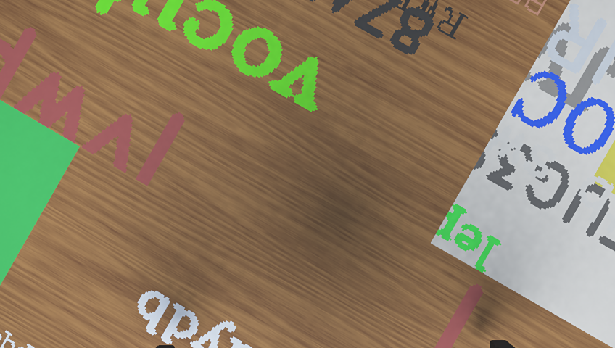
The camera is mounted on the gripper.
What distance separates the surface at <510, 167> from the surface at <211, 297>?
About 12.5cm

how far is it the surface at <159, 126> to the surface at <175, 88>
About 1.6cm

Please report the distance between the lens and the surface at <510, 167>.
About 13.8cm

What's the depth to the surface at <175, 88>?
About 14.2cm

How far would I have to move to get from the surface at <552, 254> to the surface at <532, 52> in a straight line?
About 7.7cm

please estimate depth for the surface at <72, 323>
About 14.2cm

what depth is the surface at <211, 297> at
About 14.1cm

